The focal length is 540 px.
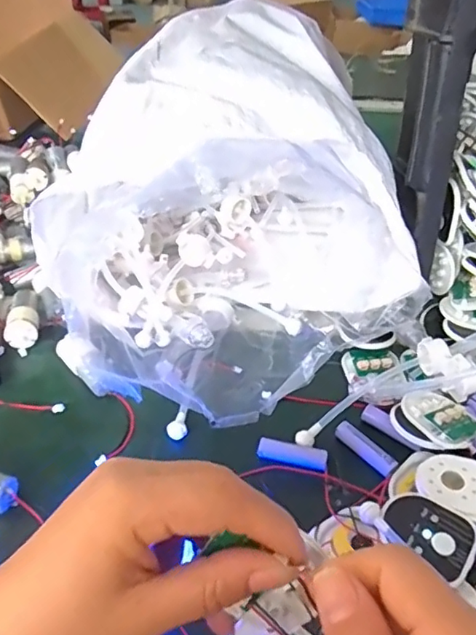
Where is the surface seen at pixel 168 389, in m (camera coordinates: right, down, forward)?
(-0.052, 0.054, 0.403)

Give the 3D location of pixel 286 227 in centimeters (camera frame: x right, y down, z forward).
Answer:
(4.9, -9.1, 54.6)

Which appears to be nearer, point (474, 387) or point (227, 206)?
point (474, 387)

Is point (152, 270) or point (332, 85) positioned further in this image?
point (332, 85)

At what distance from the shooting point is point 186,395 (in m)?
0.416

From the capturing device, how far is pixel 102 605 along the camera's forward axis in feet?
0.635

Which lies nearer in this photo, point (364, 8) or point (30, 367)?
point (30, 367)

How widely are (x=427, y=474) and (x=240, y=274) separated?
0.251m

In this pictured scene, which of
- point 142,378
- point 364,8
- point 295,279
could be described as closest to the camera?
point 142,378

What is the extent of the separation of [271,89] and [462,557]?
1.343 feet

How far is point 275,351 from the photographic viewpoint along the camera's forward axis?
18.59 inches

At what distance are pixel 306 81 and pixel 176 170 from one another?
0.180 m

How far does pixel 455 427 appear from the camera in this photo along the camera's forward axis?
39.4 centimetres

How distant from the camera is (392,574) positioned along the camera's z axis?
19.2cm

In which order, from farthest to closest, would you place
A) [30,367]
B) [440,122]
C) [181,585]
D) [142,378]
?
[30,367] > [440,122] > [142,378] > [181,585]

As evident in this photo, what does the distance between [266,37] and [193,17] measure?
93 millimetres

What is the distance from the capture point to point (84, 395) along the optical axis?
0.439m

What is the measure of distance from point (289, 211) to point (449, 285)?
0.560ft

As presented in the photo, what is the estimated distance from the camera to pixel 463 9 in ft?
1.263

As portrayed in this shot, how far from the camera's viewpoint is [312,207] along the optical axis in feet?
1.822

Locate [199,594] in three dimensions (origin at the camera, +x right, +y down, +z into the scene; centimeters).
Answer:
(-1.4, 10.2, 20.2)

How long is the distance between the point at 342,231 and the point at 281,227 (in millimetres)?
62

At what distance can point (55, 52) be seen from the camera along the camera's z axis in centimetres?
85.0
